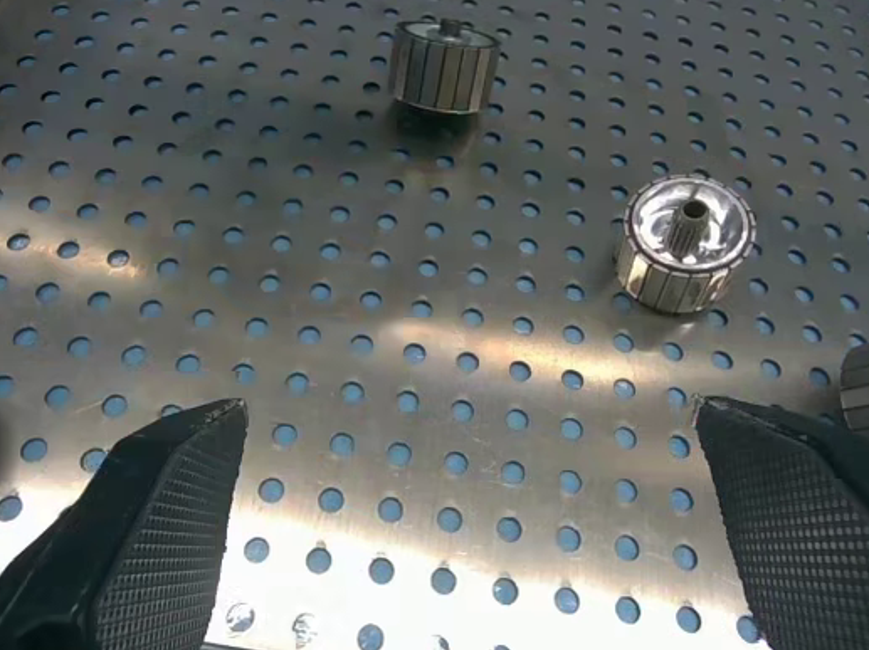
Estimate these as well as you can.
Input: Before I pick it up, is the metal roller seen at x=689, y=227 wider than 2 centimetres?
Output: Yes
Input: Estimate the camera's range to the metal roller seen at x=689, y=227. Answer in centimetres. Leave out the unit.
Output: 20.4
